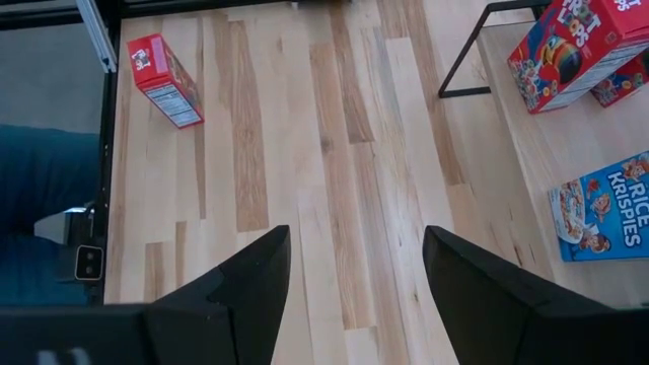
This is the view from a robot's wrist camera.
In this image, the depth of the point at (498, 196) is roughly 483 mm.
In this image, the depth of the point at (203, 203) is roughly 482 mm.
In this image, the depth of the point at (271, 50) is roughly 558 mm.
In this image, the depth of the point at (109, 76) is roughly 544 mm.
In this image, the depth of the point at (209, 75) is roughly 545 mm.
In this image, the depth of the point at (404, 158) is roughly 501 mm.
